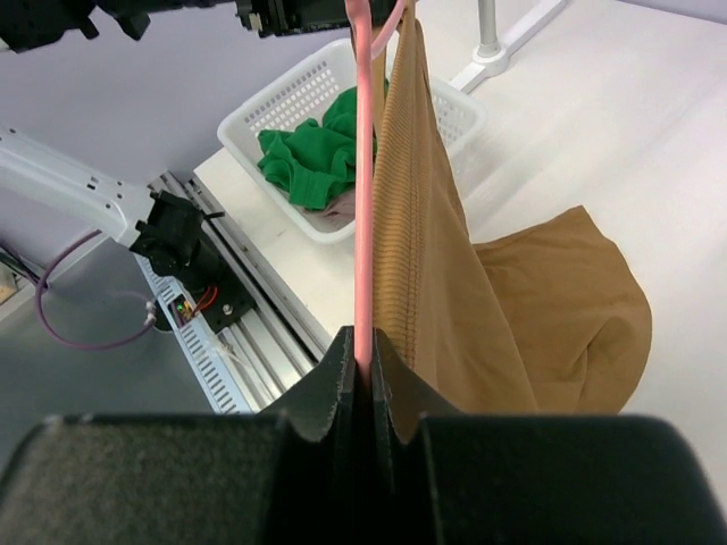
**How far from the camera would you say the spot at <465, 110> is? (in inches) Answer in a sentence.**
The spot at <465, 110> sits 21.5 inches from the camera.

**Range to the spot at <408, 245>? (in inches) Answer in a sentence.**
The camera depth at the spot at <408, 245> is 6.9 inches.

**distance the spot at <465, 110> and the spot at <44, 150>
(in inches) Answer in a sentence.**
A string stretched from the spot at <465, 110> to the spot at <44, 150> would measure 18.9 inches.

**How far is the spot at <408, 245> from the spot at <464, 185>? (in inches) Reply in plain English.**
Straight-line distance, the spot at <408, 245> to the spot at <464, 185>: 18.5 inches.

**For the spot at <127, 256> and the spot at <464, 185>, whose distance to the camera is larger? Answer in a sentence.**
Seen from the camera, of the spot at <127, 256> and the spot at <464, 185> the further one is the spot at <127, 256>.

**Find how much deeper the spot at <85, 403> is than the spot at <44, 150> in this image. (in inches) Answer in a sentence.**
The depth of the spot at <85, 403> minus the depth of the spot at <44, 150> comes out to 5.5 inches.

**depth of the spot at <650, 125>
(in inches) Answer in a sentence.**
Along the camera's viewing axis, the spot at <650, 125> is 22.5 inches out.

**Estimate the true distance between the spot at <127, 256> and the spot at <650, 125>. (in inches) Reply in plain English.**
Straight-line distance, the spot at <127, 256> to the spot at <650, 125>: 32.1 inches.

